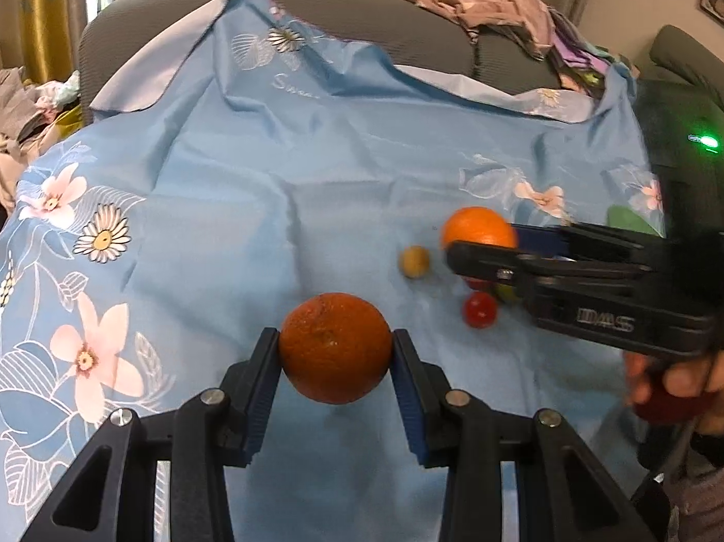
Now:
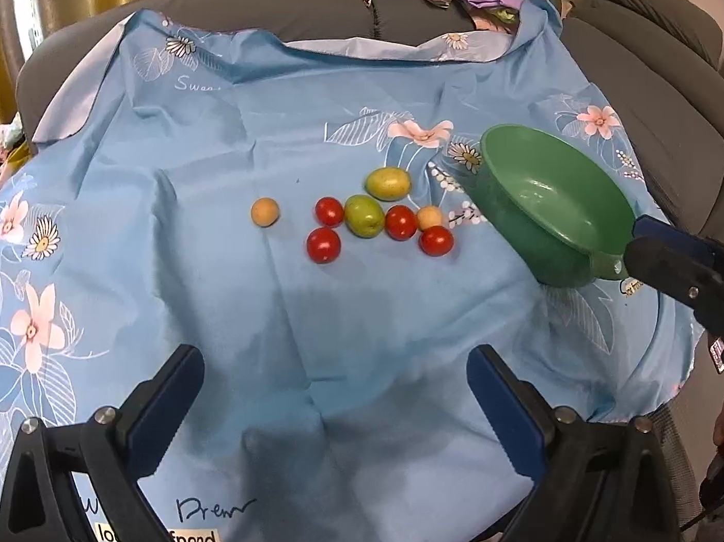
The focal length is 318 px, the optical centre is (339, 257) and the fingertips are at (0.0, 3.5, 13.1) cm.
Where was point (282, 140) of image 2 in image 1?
[423, 178]
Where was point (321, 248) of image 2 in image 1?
[479, 312]
